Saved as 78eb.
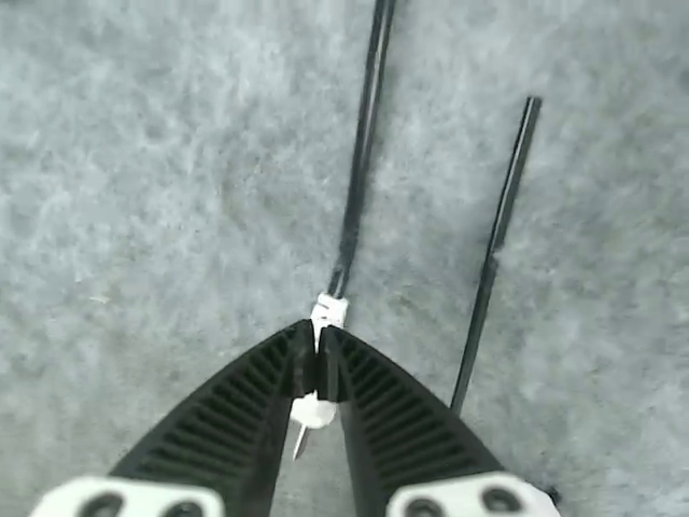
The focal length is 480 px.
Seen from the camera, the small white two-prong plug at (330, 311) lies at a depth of 0.154 meters.
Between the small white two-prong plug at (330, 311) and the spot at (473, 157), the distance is 0.064 meters.
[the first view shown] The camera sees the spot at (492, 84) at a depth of 0.136 meters.
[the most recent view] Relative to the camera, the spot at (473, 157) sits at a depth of 0.143 meters.
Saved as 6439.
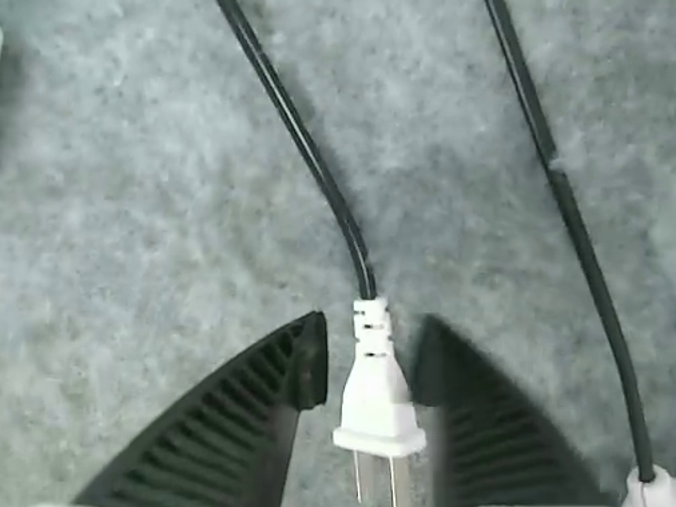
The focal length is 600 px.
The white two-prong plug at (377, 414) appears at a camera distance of 0.151 meters.
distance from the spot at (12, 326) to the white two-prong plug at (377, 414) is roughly 0.097 meters
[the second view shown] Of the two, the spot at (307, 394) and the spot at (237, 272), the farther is the spot at (237, 272).
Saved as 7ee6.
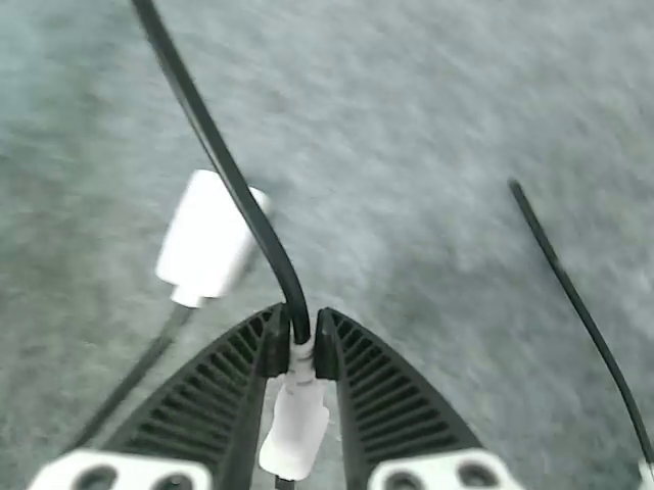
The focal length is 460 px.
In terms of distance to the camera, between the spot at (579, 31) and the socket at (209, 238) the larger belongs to the spot at (579, 31).
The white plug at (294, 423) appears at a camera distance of 0.134 meters.
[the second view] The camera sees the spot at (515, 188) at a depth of 0.155 meters.
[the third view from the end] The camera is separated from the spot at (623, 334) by 0.168 meters.
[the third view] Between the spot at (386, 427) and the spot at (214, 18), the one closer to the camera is the spot at (386, 427).
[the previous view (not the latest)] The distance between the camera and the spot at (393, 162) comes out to 0.153 meters.
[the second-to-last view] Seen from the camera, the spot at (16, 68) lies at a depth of 0.149 meters.
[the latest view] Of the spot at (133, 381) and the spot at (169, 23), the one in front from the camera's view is the spot at (133, 381).
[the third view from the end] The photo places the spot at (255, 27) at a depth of 0.127 meters.
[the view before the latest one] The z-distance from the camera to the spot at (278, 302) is 0.161 meters.
